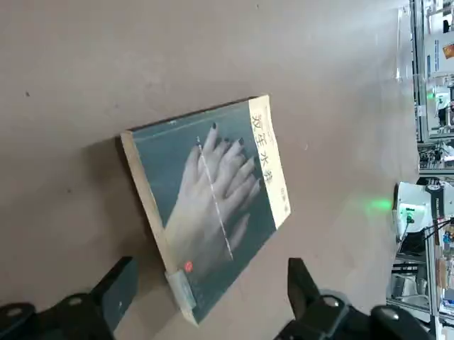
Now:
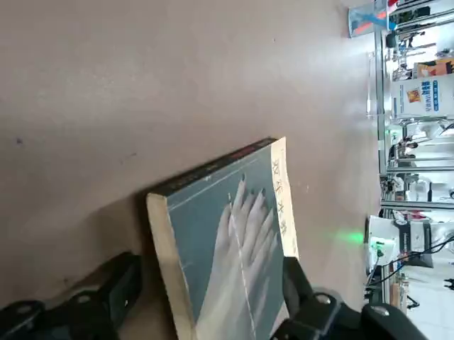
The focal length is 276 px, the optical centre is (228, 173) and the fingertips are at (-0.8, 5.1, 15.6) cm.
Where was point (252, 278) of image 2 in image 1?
[228, 211]
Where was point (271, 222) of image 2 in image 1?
[251, 168]
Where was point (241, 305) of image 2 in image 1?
[215, 229]
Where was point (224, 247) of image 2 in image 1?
[192, 179]
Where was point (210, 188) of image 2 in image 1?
[176, 130]
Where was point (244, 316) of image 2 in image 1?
[218, 238]
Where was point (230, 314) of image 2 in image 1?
[202, 232]
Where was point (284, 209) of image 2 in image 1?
[269, 160]
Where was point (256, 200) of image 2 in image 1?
[231, 147]
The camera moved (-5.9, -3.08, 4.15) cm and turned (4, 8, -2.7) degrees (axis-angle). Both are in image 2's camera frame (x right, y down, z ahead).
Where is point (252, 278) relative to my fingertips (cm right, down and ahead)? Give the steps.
Same point in image 1: (228, 211)
Lens distortion: small
Without the rotation = (228, 211) rotated by (-4, -8, 2.7) degrees = (187, 230)
Disparity in x = 187 - 252 = -65 px
Pixels from centre = 187 - 228 = -41 px
Depth = (focal length × move right - pixels from centre × move ahead) / disparity = (276 × (-5.9) - (-41) × 4.15) / (-65) = (-1628.4 - (-170.15)) / (-65) = -1458.25 / (-65) = 22.4 cm
Right of the camera = (x - centre x) × depth / focal length = (252 - 228) × 22.4 / 276 = 1.9 cm
Down from the camera = (y - centre y) × depth / focal length = (278 - 173) × 22.4 / 276 = 8.5 cm
Offset = (right, down, depth) - fingertips = (1.9, 8.5, 22.4) - (-0.8, 5.1, 15.6) = (2.7, 3.4, 6.8) cm
If I closed now, would that point be between the fingertips? no
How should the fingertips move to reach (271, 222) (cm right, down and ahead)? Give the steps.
Same point in image 1: (251, 168)
Lens distortion: small
Without the rotation = (251, 168) rotated by (-4, -8, 2.7) degrees = (212, 187)
Disparity in x = 212 - 271 = -59 px
Pixels from centre = 212 - 228 = -16 px
Depth = (focal length × move right - pixels from centre × move ahead) / disparity = (276 × (-5.9) - (-16) × 4.15) / (-59) = (-1628.4 - (-66.4)) / (-59) = -1562 / (-59) = 26.5 cm
Right of the camera = (x - centre x) × depth / focal length = (271 - 228) × 26.5 / 276 = 4.1 cm
Down from the camera = (y - centre y) × depth / focal length = (222 - 173) × 26.5 / 276 = 4.7 cm
Offset = (right, down, depth) - fingertips = (4.1, 4.7, 26.5) - (-0.8, 5.1, 15.6) = (4.9, -0.4, 10.9) cm
If I closed now, would that point be between the fingertips? no
